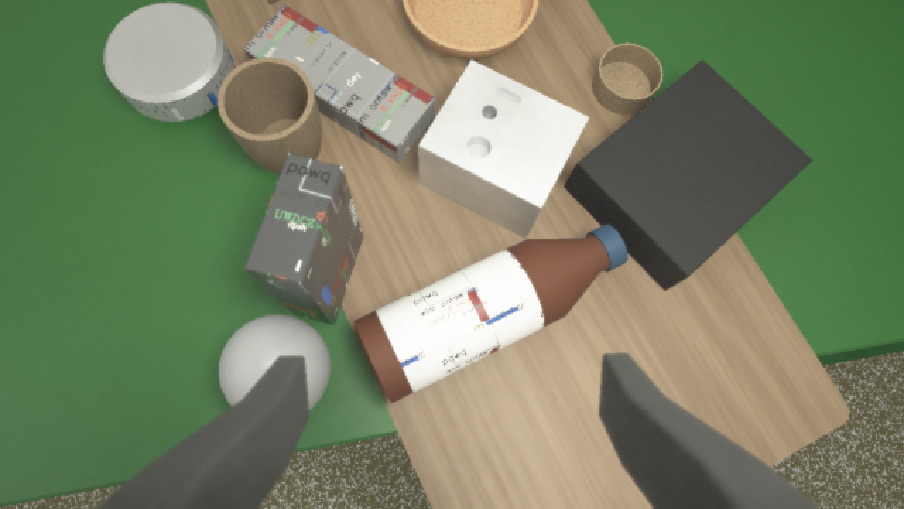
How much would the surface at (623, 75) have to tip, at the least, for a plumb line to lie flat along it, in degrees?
Around 90°

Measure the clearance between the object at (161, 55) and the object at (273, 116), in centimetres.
Around 3.3 cm

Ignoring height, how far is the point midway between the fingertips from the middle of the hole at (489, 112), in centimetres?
Around 19.7 cm

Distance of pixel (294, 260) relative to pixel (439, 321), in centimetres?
Around 10.0 cm

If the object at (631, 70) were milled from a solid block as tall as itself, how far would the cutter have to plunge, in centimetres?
Around 2.1 cm

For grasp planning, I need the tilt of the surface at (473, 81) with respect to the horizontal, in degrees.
Around 0°

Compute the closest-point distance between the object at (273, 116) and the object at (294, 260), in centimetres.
Around 4.0 cm

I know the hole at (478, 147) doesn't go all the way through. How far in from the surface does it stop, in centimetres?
Around 1.1 cm

